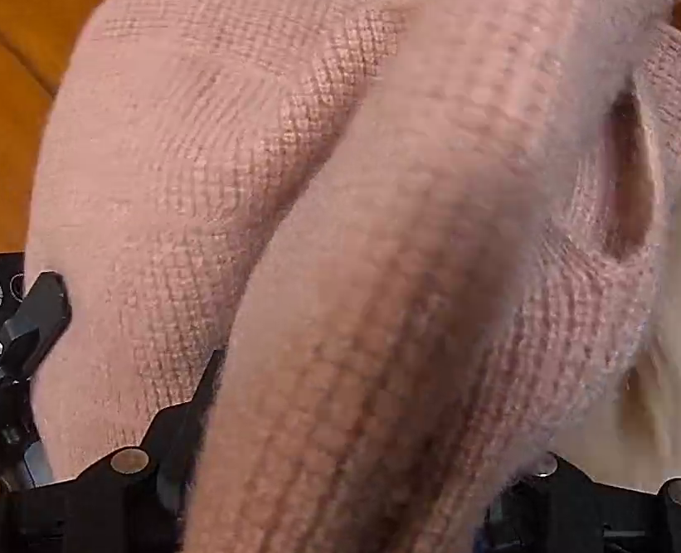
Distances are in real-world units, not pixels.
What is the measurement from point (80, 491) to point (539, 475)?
79 mm

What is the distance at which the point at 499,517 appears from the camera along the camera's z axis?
78 millimetres

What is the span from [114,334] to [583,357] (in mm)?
116

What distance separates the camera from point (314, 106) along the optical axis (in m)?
0.116

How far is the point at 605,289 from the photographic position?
0.262 ft

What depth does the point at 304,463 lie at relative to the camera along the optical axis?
6.5 cm

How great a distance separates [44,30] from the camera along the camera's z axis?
0.631m

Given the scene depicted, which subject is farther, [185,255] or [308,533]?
[185,255]

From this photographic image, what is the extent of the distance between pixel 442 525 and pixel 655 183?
0.243 feet

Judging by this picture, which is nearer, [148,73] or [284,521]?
[284,521]

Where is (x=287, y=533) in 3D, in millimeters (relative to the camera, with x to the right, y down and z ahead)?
(-7, 36, 65)

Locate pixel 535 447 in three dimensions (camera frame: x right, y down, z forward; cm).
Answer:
(3.2, 2.9, 7.8)

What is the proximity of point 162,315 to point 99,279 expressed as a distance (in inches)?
1.02

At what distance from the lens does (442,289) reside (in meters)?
0.067

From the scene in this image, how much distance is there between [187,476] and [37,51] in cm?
82.4

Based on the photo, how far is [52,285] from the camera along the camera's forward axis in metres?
0.142

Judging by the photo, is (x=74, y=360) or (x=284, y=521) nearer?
(x=284, y=521)

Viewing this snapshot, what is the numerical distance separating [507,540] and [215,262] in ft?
0.293

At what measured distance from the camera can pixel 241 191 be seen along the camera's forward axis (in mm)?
118

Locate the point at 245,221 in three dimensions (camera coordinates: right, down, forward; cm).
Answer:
(-2.3, -1.3, 12.0)

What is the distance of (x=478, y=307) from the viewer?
0.068 meters
